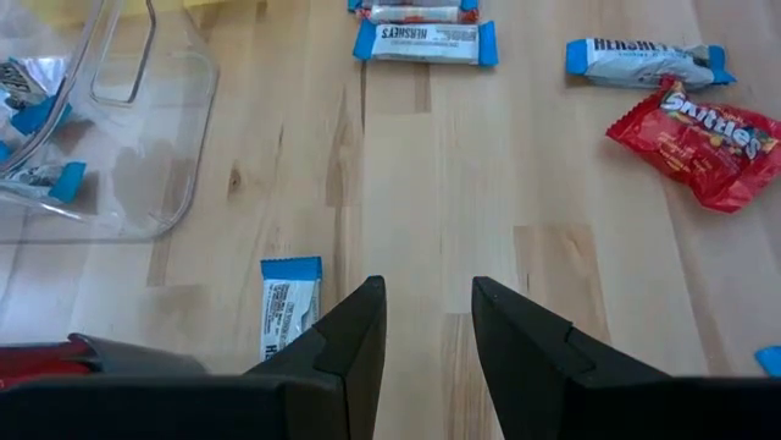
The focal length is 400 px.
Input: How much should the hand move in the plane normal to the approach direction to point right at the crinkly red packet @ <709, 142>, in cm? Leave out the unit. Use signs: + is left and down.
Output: (-16.2, -2.4)
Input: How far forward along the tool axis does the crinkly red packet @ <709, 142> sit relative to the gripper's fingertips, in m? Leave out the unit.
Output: 0.120
